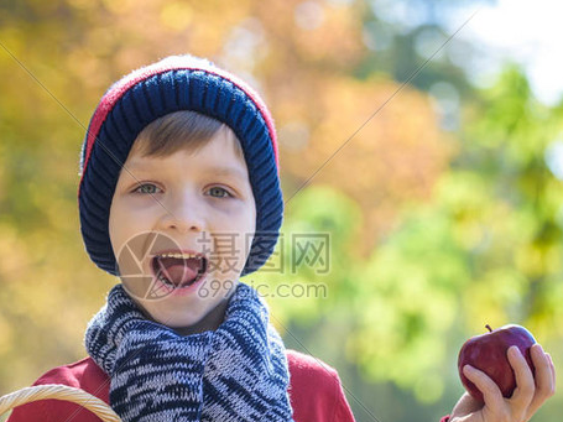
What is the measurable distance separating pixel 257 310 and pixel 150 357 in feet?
1.05

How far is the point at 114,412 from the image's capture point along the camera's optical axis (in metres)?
1.98

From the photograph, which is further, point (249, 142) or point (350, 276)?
point (350, 276)

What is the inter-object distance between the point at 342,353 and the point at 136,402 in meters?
14.1

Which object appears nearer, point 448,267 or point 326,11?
point 448,267

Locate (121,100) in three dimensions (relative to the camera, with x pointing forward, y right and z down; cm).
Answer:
(230, -39, -27)

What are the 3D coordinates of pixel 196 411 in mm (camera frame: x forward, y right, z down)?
(2021, -187, 439)

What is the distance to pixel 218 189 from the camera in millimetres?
2275

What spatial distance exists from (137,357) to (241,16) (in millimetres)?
9554

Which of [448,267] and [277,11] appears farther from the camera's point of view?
[277,11]

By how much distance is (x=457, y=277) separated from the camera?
8.18 meters

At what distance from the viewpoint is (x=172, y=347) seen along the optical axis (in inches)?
81.6

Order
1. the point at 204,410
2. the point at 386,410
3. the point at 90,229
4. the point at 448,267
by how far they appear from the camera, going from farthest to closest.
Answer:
the point at 386,410
the point at 448,267
the point at 90,229
the point at 204,410

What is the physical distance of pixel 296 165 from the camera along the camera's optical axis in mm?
12650

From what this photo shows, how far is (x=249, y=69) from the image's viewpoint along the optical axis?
1212 cm

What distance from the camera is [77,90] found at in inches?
368

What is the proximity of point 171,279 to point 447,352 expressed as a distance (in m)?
14.7

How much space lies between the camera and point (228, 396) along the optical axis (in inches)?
81.2

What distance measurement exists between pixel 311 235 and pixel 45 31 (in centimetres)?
363

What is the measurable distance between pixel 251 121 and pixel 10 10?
8113 mm

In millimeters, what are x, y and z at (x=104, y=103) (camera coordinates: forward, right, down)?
(2376, -451, -274)

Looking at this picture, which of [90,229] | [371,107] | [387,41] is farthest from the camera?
[387,41]

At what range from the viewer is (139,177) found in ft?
7.33
